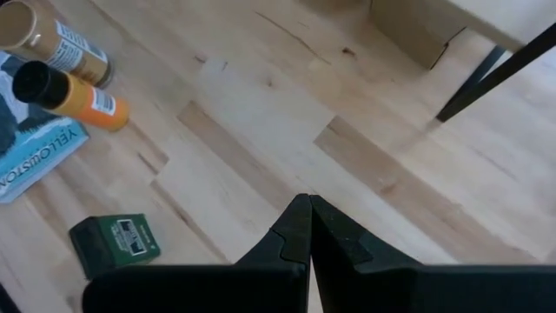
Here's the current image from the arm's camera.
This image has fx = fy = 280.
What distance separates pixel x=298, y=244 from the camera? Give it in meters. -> About 0.066m from the camera.
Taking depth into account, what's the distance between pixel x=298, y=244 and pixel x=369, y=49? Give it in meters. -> About 0.330m.
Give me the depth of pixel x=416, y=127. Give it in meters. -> Depth: 0.317m.
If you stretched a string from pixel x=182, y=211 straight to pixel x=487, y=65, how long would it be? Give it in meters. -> My estimate is 0.397m.
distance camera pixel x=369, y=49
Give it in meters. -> Close to 0.341m.
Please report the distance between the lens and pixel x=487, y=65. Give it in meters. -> Looks like 0.315m.
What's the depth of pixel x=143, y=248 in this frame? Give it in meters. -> Roughly 0.317m.
